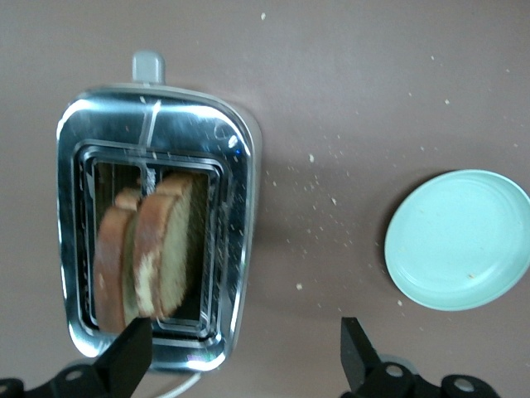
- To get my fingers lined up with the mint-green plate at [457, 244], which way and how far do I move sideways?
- Estimate: 27.3 cm right.
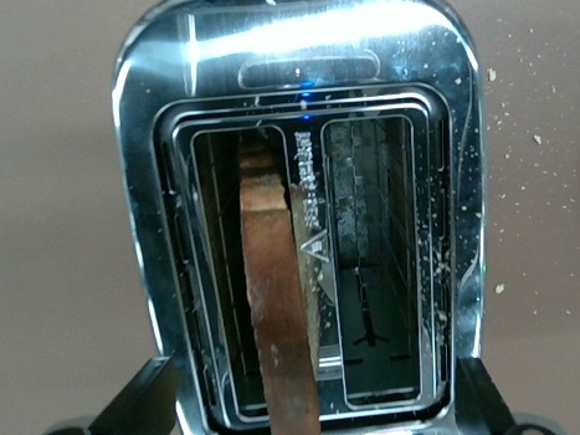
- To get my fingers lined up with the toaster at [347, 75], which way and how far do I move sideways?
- Estimate: 1.0 cm right.
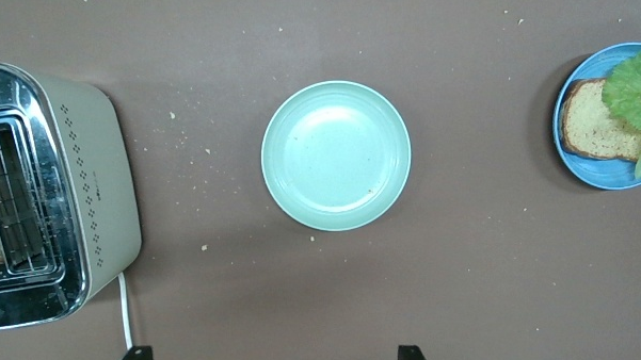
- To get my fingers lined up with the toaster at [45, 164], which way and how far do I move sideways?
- Estimate: 22.5 cm left.
